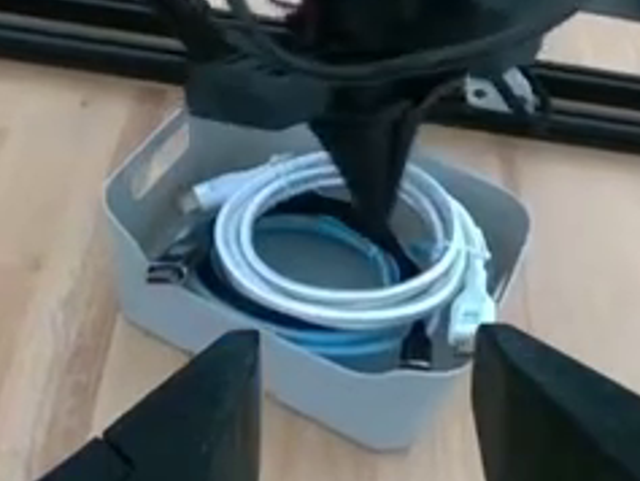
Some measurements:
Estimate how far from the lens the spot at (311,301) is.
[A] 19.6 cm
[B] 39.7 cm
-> B
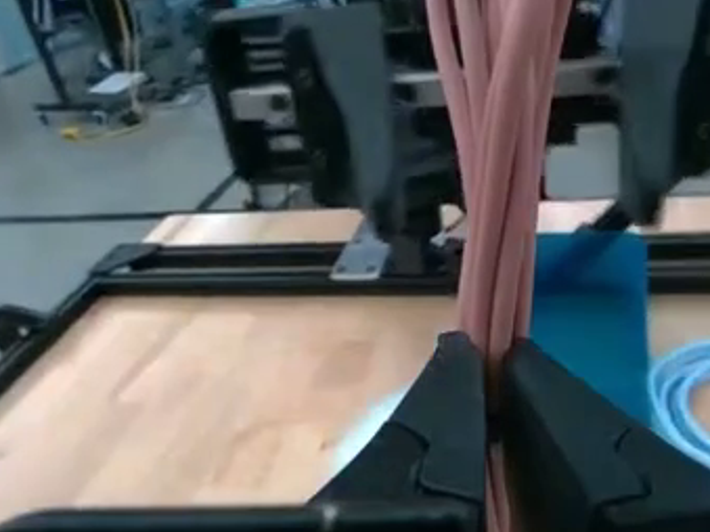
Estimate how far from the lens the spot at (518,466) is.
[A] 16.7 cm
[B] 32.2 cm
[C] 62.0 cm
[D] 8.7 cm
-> D
